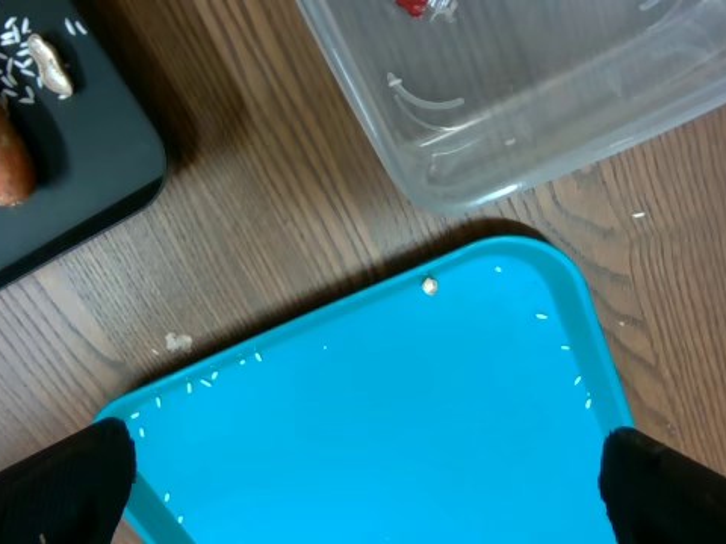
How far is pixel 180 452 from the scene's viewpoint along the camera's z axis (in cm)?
30.1

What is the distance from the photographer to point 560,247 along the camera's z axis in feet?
0.879

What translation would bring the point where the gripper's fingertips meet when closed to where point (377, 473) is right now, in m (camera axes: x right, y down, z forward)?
(0.009, 0.094, 0.214)

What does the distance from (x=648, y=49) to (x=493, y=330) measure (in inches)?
6.34

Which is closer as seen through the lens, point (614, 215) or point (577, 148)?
point (577, 148)

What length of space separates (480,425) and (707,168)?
191 millimetres

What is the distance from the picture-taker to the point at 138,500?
1.004 feet

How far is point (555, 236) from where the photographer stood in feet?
0.872

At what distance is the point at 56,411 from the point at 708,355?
1.294 ft

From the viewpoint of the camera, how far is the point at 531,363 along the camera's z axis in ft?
0.940

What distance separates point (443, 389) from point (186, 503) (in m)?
0.181

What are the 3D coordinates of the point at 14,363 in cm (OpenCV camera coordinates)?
(-20.0, 5.3, 28.3)

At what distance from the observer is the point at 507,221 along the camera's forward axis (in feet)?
0.861

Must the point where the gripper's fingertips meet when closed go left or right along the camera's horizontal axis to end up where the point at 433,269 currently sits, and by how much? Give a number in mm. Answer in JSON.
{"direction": "right", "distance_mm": 37}

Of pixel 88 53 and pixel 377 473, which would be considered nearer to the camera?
pixel 88 53

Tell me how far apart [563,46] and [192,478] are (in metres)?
0.322

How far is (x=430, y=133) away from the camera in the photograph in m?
0.244

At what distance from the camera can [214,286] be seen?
270mm

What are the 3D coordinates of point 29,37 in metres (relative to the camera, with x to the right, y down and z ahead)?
(-0.153, -0.108, 0.226)

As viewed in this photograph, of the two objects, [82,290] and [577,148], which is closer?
[577,148]

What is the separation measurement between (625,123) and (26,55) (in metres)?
0.287

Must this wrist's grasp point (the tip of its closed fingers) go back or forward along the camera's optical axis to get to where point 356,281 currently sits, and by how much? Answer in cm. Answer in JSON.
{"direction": "forward", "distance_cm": 17.6}

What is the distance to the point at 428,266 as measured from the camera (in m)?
0.257

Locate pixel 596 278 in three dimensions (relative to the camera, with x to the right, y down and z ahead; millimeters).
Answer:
(132, 4, 274)

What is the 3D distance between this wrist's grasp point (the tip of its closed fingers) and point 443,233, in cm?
18.2

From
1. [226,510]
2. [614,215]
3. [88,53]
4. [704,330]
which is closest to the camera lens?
[88,53]

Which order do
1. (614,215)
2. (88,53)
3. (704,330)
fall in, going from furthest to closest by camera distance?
(704,330) > (614,215) > (88,53)
